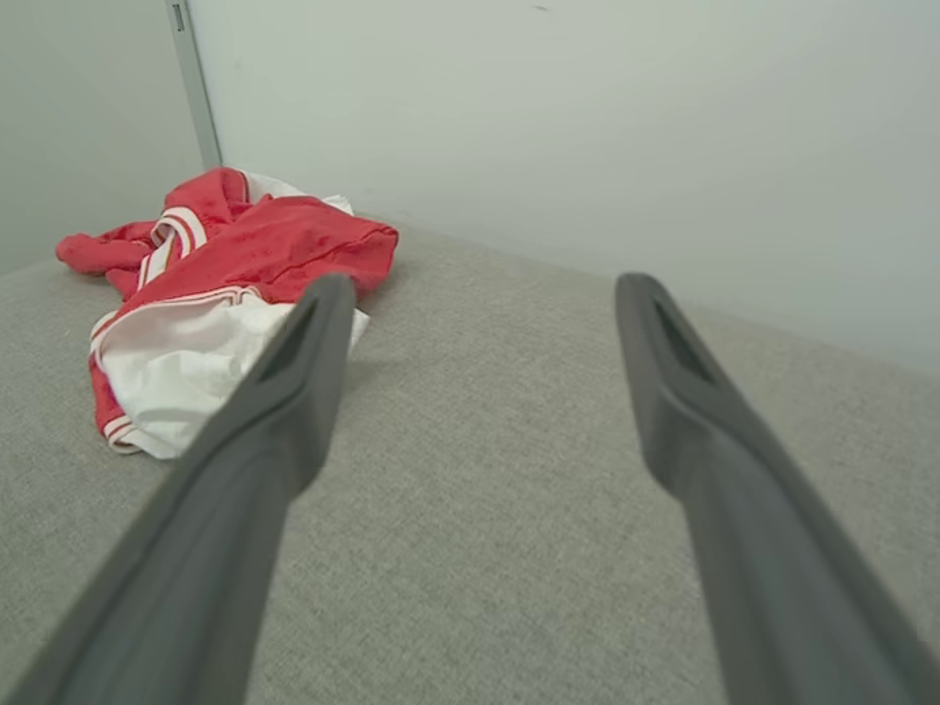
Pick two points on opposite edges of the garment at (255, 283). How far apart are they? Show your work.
Actual size ≈ 19.5 cm
Edges: (87, 364), (381, 224)
Apparent size = sqrt((381 - 87)^2 + (364 - 224)^2) = 326 px
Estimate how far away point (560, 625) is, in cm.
21.6
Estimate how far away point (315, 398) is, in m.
0.09
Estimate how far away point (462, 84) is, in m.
0.70
